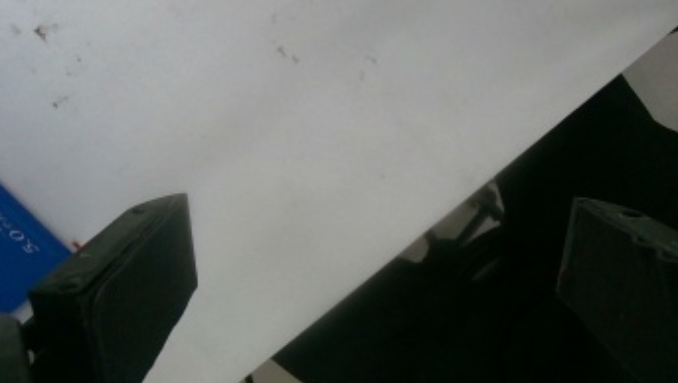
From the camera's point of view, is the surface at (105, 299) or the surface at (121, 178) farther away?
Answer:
the surface at (121, 178)
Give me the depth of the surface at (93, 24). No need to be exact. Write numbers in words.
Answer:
two hundred fifty-seven millimetres
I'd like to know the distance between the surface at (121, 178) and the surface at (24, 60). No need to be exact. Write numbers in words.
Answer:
eighty-nine millimetres
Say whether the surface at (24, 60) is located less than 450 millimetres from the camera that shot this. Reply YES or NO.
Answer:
YES
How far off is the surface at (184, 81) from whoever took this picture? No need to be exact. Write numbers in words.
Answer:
two hundred seventy-two millimetres
